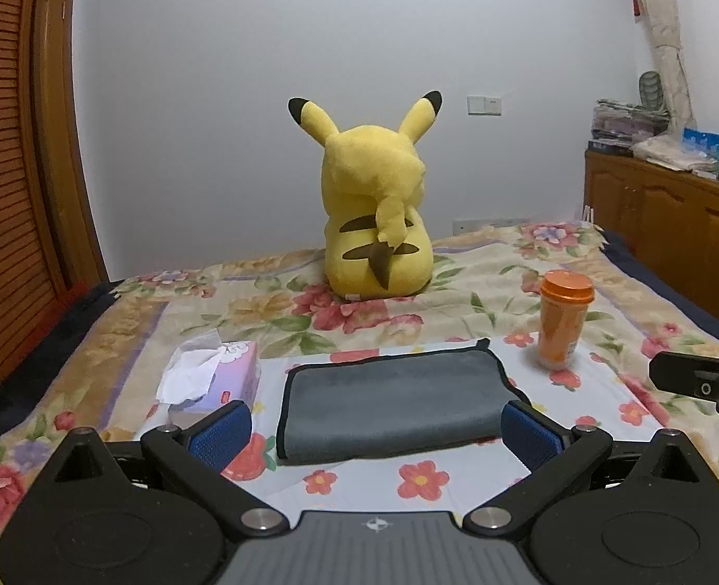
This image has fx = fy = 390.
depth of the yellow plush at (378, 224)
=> Around 73.5 centimeters.
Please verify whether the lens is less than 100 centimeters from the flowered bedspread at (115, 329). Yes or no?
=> Yes.
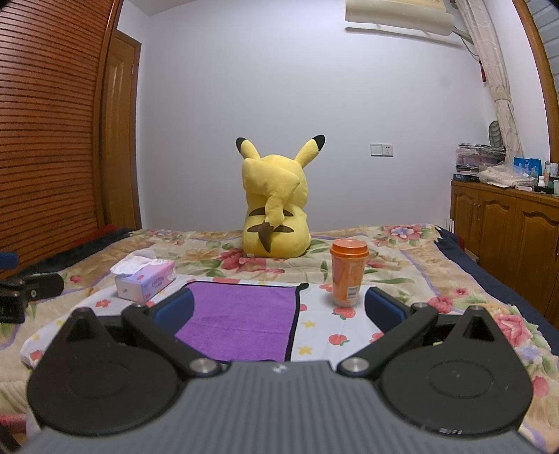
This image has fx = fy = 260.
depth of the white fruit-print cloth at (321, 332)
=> Around 43.7 centimeters.
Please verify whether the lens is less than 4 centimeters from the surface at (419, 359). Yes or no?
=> No.
